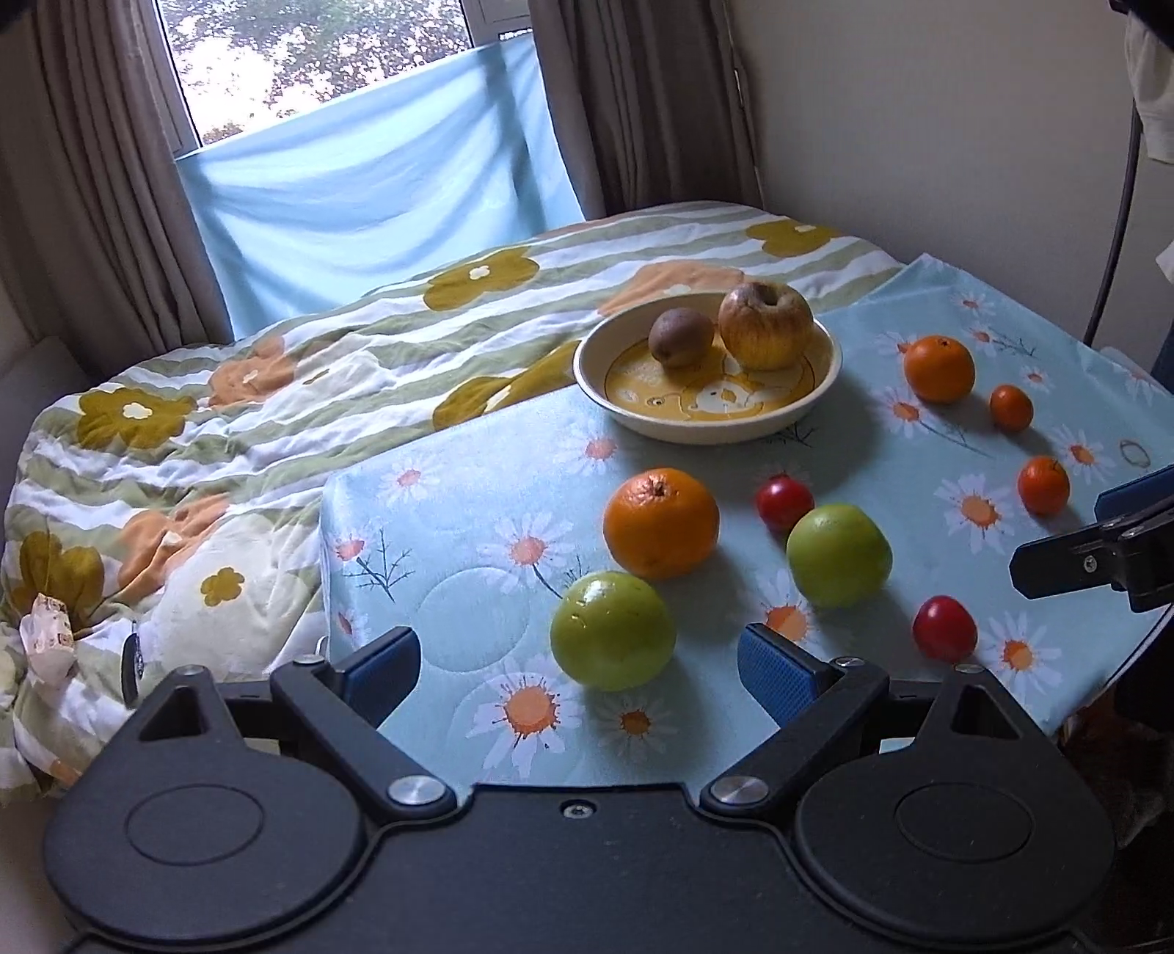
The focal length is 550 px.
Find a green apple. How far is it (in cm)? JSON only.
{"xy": [613, 634], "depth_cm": 22.8}
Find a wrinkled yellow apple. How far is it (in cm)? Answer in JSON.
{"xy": [764, 323], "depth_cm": 35.6}
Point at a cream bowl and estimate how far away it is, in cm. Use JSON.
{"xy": [625, 329], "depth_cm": 45.4}
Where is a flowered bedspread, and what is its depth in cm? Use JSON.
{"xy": [165, 505], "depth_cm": 81.3}
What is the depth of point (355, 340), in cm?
104.3
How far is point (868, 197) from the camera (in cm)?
102.0
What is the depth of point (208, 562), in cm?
64.9
